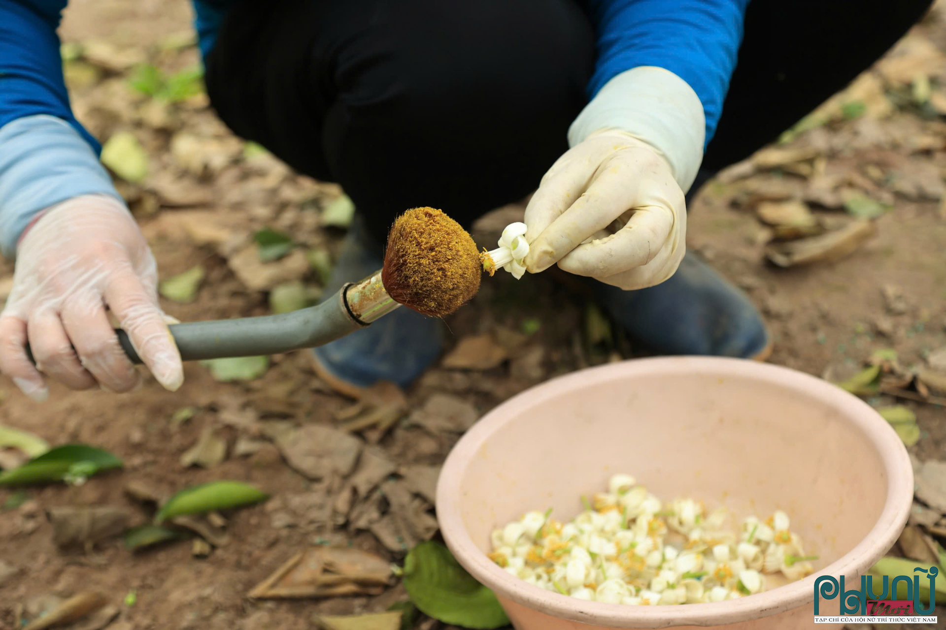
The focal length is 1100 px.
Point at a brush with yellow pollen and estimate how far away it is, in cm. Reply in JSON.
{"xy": [401, 279], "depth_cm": 65.4}
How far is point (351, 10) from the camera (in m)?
0.83
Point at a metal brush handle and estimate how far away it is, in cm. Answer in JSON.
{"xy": [256, 332], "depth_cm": 73.1}
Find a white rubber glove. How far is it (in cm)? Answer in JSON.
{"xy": [621, 184], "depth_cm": 69.0}
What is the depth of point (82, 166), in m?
0.81
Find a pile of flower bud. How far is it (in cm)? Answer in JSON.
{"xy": [648, 551], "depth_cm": 78.5}
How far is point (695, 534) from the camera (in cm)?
80.6
